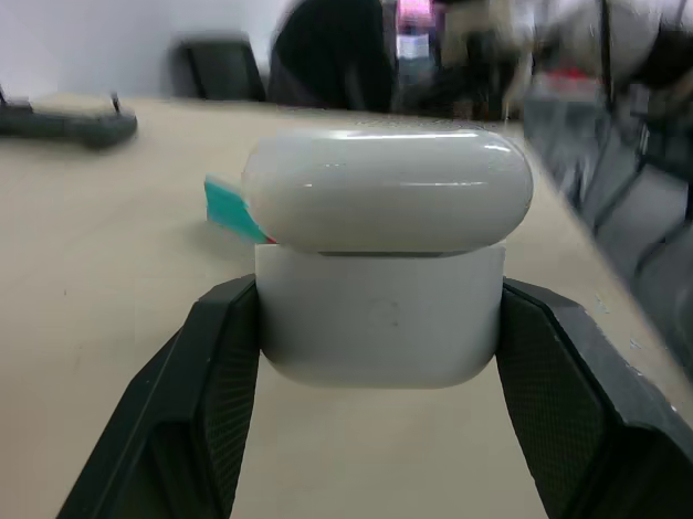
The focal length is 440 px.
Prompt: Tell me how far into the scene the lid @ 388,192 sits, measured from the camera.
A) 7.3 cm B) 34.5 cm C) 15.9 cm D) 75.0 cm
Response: A) 7.3 cm

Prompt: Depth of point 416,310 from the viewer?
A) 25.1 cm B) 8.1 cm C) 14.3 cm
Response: B) 8.1 cm

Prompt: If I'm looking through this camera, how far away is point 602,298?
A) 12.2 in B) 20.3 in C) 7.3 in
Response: A) 12.2 in

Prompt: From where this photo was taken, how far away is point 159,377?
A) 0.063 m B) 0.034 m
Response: A) 0.063 m

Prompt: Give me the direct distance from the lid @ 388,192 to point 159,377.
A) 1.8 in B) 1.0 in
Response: A) 1.8 in

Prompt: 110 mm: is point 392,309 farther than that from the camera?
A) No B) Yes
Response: A) No

